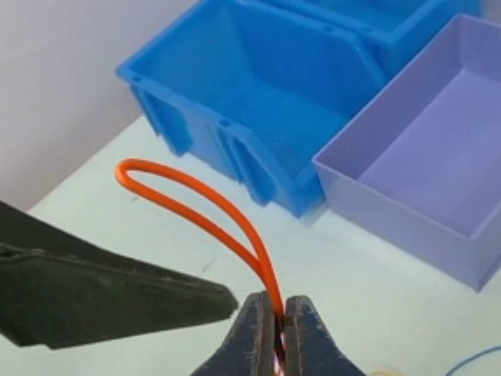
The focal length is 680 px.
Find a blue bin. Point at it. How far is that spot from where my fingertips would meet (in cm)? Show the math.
Where the fingertips would meet: at (280, 309), depth: about 14.9 cm
Blue bin: at (249, 84), depth: about 78.8 cm
Forward = object depth - fingertip depth = 78.8 - 14.9 = 63.9 cm
Right of the fingertips: about -4.1 cm
Down from the fingertips: about -18.8 cm
Total distance = sqrt(forward^2 + right^2 + down^2) = sqrt(63.9^2 + (-4.1)^2 + (-18.8)^2) = 66.7 cm
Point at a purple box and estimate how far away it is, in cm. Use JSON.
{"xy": [470, 141], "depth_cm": 64.9}
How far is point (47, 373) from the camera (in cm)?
61.9
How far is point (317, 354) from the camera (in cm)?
10.6
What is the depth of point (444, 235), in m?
0.52
